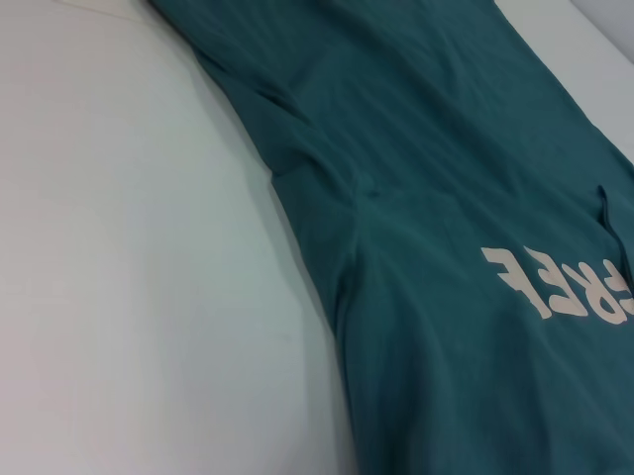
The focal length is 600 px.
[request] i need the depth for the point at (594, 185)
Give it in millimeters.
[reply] About 532 millimeters.
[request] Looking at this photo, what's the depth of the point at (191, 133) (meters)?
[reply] 0.326 meters or so.
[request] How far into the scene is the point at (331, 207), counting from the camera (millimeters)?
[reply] About 308 millimeters from the camera.
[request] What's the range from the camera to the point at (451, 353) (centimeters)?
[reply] Close to 28.6 centimeters.
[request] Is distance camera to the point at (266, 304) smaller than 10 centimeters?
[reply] No.
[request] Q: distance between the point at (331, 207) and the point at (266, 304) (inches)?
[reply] I get 2.6 inches.
